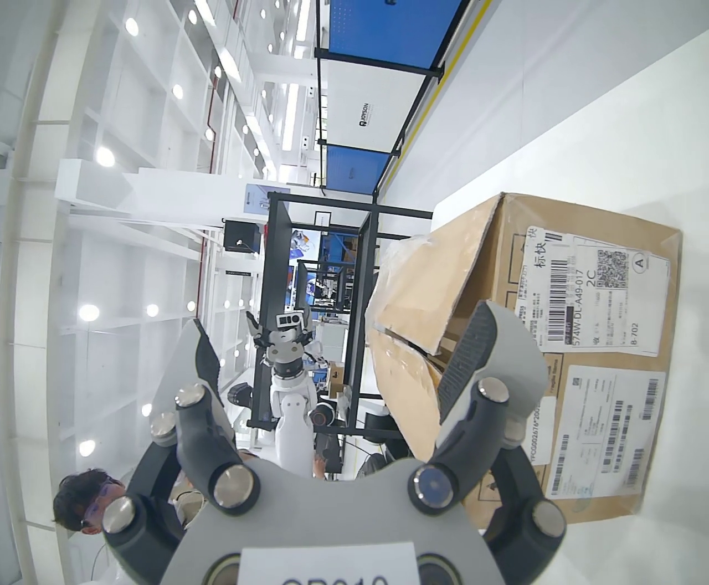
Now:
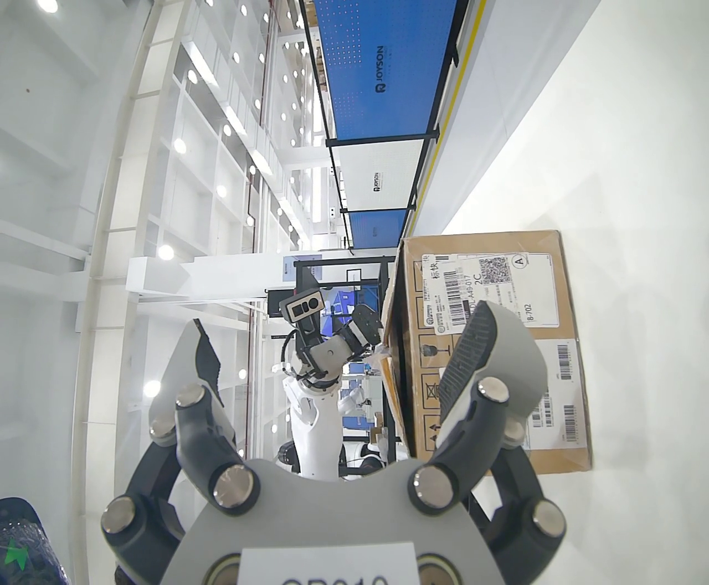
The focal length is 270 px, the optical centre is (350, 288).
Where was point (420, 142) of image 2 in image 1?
[420, 77]
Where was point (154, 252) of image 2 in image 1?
[91, 155]
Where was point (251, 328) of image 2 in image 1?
[203, 259]
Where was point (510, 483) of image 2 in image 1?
on the gripper
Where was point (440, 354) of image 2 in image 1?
hidden
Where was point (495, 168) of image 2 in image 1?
[579, 121]
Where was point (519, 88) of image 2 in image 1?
[548, 40]
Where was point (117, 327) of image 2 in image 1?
[45, 240]
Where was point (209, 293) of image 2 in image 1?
[156, 214]
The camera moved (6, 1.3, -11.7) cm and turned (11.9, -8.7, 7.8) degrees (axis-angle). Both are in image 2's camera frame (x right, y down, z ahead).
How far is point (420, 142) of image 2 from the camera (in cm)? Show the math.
In image 1: (420, 77)
Lens distortion: too large to triangulate
Depth ≈ 272.5 cm
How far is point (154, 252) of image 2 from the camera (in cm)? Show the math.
In image 1: (91, 155)
Lens distortion: too large to triangulate
Depth ≈ 356.9 cm
